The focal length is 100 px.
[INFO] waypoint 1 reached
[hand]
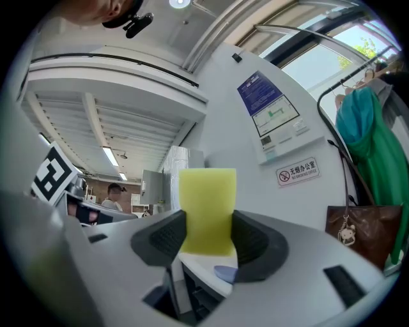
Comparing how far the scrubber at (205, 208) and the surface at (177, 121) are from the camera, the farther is the surface at (177, 121).
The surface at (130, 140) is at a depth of 2.06 metres.
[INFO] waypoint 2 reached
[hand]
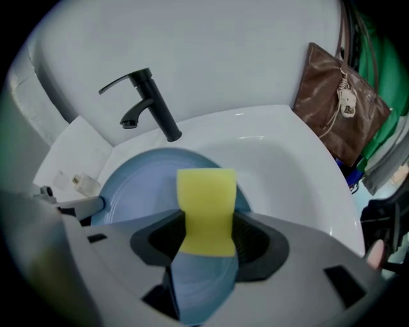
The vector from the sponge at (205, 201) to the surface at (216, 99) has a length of 0.27 metres.
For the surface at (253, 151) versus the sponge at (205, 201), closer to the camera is the sponge at (205, 201).
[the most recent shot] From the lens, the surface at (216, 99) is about 0.25 metres away.
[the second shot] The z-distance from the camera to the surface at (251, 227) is 0.06 metres.
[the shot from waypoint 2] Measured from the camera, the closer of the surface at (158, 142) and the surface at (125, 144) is the surface at (158, 142).
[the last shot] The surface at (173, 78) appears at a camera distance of 0.20 metres.
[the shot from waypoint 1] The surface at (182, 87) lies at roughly 1.22 metres from the camera.
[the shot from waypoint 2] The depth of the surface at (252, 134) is 0.20 metres.
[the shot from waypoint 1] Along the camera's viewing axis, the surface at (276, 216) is 0.47 metres out.
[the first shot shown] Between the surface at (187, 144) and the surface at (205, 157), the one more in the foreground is the surface at (205, 157).
